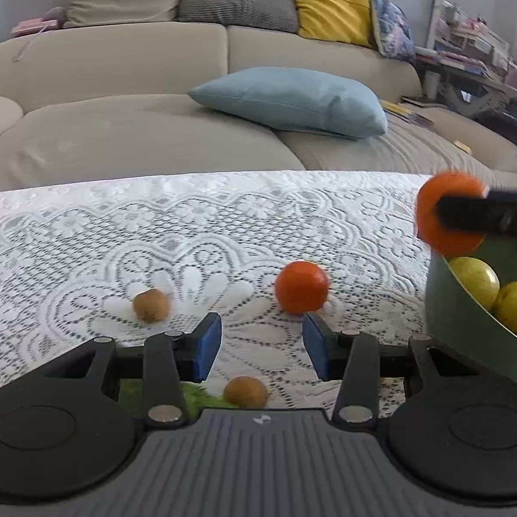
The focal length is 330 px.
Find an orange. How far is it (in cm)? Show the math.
Position in the image: (301, 286)
Endpoints: (274, 288), (328, 288)
Size in the image = 328 - 274 = 54 px
Real size: about 4.2 cm
Depth = focal length * real size / size in the image = 330 * 4.2 / 54 = 25.7 cm
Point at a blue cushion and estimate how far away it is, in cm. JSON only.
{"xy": [277, 98], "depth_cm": 65.8}
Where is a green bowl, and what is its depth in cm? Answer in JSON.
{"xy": [456, 319], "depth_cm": 19.1}
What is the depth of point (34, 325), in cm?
20.7
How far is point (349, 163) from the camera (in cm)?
61.9
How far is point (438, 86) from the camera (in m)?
1.373
